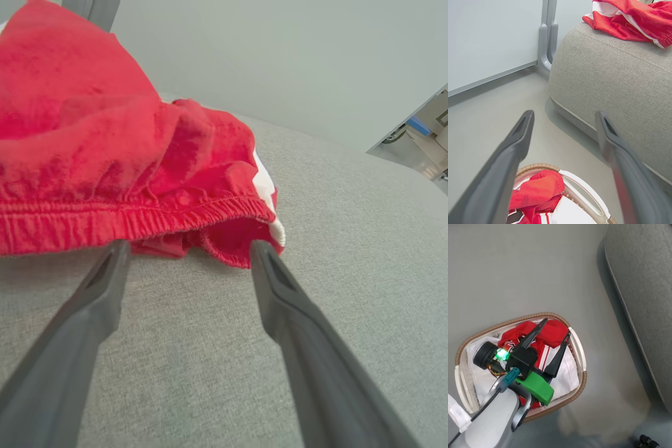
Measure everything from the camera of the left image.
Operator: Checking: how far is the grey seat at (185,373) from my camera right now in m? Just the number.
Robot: 0.148
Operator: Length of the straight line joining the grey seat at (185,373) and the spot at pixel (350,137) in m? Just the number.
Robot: 0.987
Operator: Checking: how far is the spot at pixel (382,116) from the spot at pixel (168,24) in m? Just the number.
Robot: 0.721
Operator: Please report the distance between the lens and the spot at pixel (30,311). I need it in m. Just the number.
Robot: 0.129
